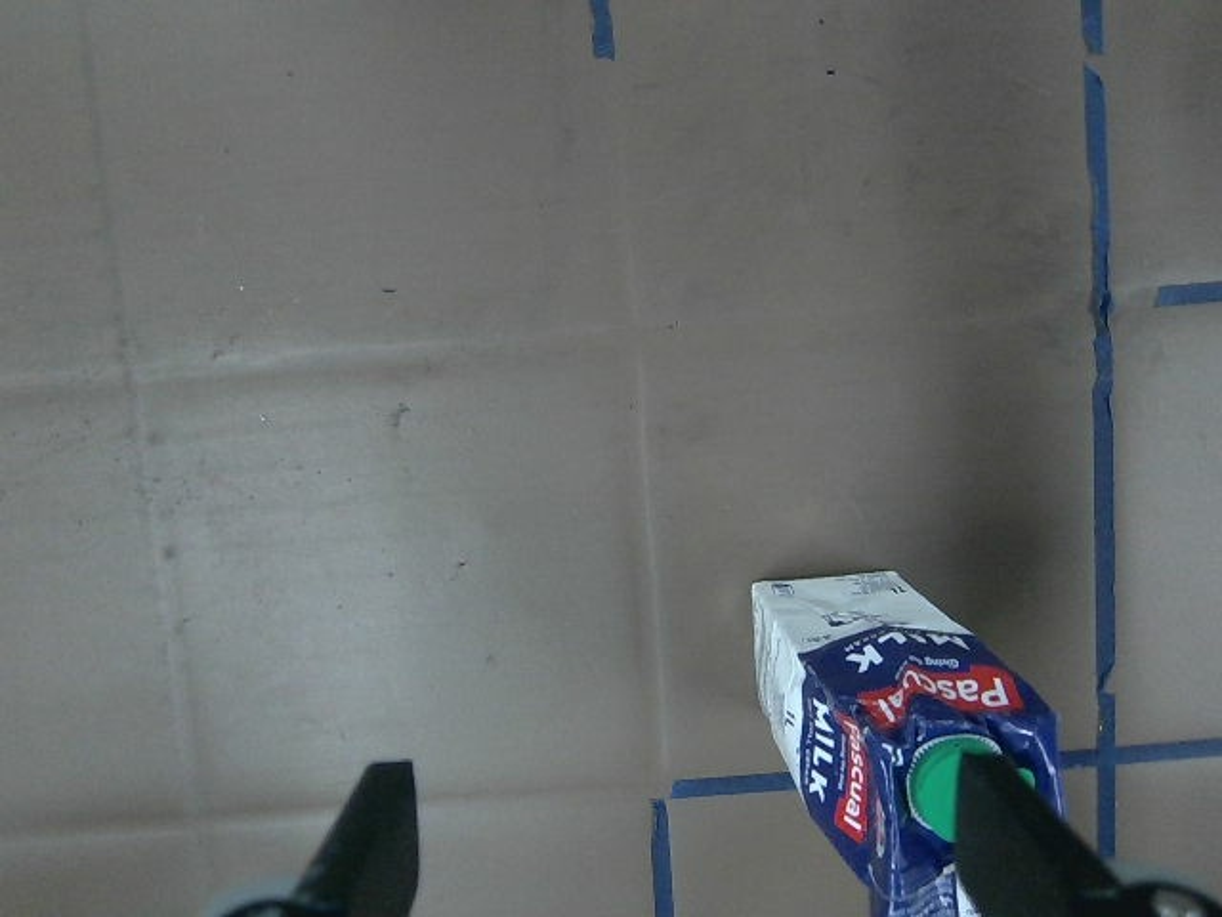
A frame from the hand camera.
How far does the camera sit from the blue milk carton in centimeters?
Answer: Around 29.4 cm.
